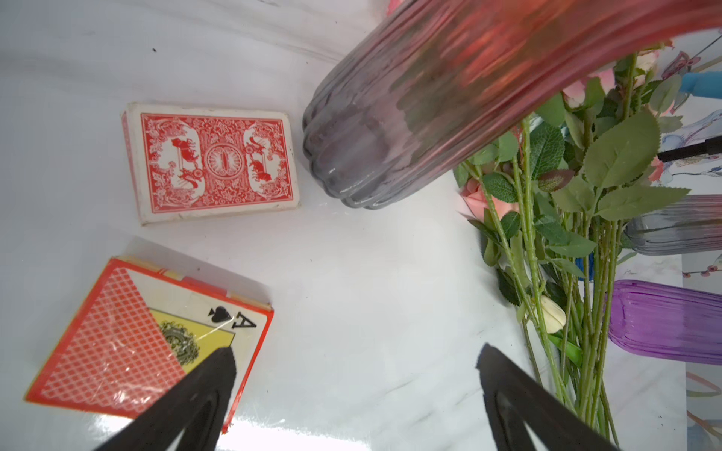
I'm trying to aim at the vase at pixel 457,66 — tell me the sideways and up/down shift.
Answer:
The offset is 4.2 cm right and 9.4 cm up.
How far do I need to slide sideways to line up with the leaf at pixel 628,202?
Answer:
About 25.9 cm right, I think.
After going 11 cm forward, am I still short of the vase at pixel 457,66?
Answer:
no
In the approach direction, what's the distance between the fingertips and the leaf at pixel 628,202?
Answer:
About 16.0 cm.
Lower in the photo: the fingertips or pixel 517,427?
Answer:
In the photo, pixel 517,427 appears lower than the fingertips.
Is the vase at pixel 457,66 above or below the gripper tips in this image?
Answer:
In the image, the vase at pixel 457,66 is above the gripper tips.
